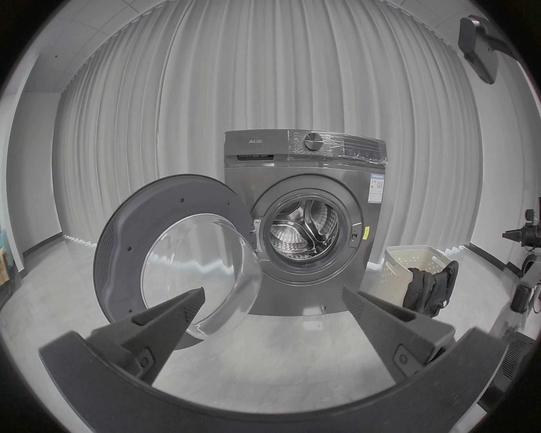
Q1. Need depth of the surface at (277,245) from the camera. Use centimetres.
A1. 65.5

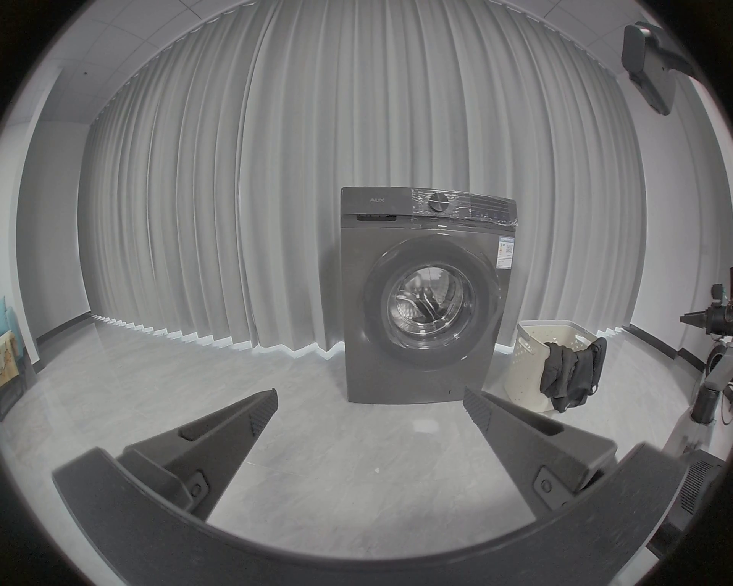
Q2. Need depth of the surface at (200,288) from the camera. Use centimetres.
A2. 113.2

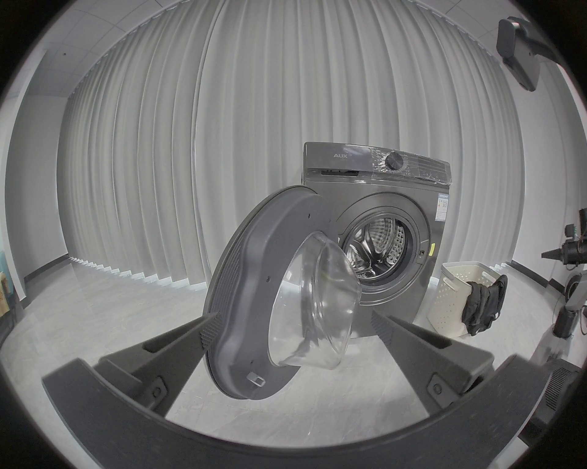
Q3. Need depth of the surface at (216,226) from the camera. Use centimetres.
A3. 96.8

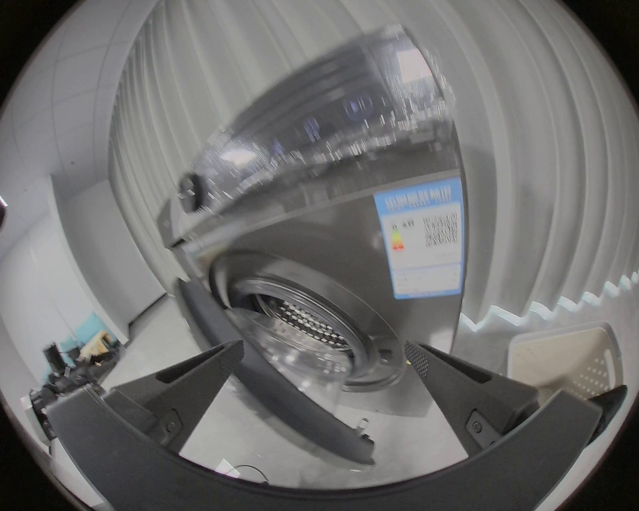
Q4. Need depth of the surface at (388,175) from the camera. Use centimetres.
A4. 11.6

